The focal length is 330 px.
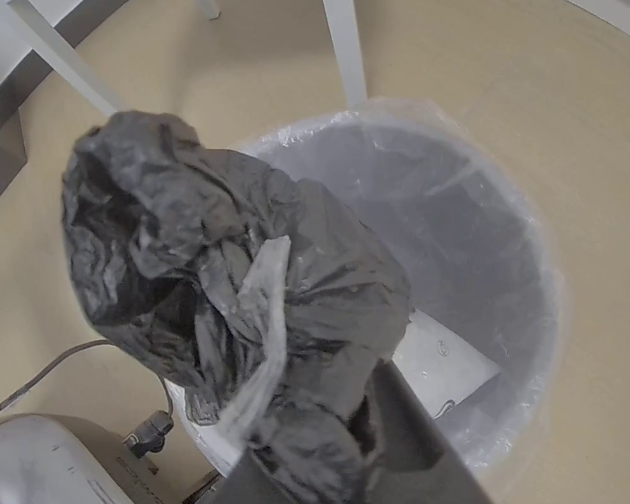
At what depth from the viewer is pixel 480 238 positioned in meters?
0.190

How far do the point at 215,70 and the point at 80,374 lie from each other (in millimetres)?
594

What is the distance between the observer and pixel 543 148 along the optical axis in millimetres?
388

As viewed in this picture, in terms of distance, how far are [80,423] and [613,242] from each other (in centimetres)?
62.7

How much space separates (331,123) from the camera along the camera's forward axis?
19.8cm

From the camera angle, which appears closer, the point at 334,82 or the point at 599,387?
the point at 599,387

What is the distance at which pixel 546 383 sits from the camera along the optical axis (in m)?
0.142

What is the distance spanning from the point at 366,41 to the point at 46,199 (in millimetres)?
731

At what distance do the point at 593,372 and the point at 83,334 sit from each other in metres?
0.738

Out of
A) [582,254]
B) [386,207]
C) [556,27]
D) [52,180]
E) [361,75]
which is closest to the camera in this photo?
[386,207]

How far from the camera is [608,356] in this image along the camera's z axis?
0.320m

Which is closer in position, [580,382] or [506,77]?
[580,382]

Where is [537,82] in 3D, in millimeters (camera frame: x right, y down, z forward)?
(358, -256, 407)

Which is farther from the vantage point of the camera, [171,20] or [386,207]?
[171,20]

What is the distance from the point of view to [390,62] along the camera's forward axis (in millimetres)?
474

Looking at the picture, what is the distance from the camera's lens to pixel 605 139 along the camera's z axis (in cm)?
36.3

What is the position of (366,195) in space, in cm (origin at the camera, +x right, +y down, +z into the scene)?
(3.8, -4.1, 24.2)

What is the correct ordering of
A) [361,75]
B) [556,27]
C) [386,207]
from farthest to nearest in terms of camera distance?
[556,27] → [361,75] → [386,207]

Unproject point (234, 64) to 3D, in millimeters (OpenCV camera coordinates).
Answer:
(-161, -347, 550)

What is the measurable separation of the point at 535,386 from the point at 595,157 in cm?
41.8

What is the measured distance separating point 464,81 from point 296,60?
0.294 meters

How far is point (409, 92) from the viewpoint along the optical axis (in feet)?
1.492

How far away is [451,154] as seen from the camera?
0.576 ft
